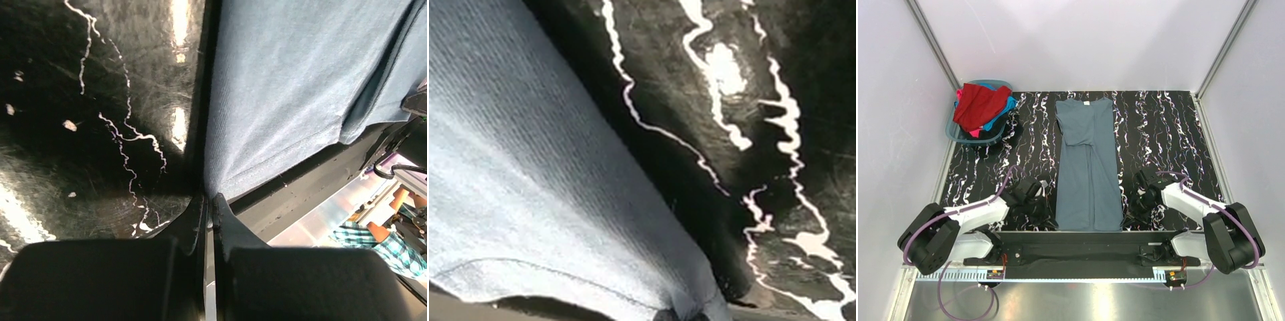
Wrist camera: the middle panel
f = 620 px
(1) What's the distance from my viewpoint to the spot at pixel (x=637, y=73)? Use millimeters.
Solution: 100
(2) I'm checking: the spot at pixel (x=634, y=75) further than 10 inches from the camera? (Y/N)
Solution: N
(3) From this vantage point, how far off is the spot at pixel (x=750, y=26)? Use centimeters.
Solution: 8.2
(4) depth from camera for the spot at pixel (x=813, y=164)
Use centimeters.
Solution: 9.9
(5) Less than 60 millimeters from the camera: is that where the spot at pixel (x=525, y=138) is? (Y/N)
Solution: N
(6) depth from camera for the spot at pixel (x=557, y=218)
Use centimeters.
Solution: 13.1
